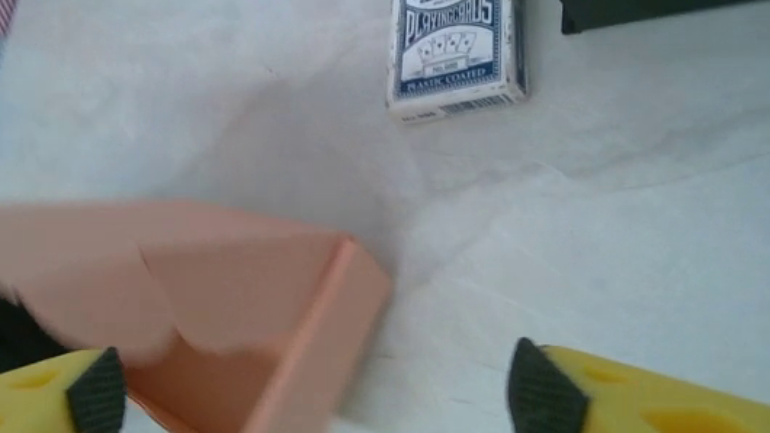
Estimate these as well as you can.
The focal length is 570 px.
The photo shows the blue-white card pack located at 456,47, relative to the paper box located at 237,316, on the right.
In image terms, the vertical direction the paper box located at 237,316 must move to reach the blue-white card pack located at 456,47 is up.
